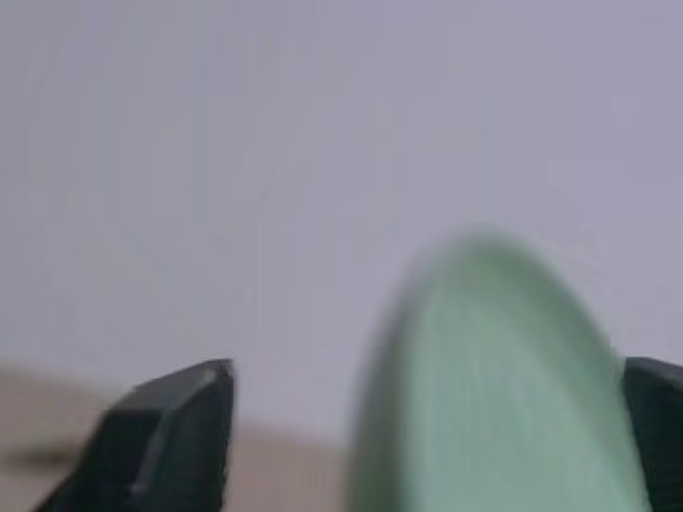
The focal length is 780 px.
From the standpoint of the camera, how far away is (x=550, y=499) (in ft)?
0.695

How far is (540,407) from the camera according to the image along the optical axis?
9.30 inches

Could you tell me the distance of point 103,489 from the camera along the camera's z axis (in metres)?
0.067

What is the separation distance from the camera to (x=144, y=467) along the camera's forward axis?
2.71 inches
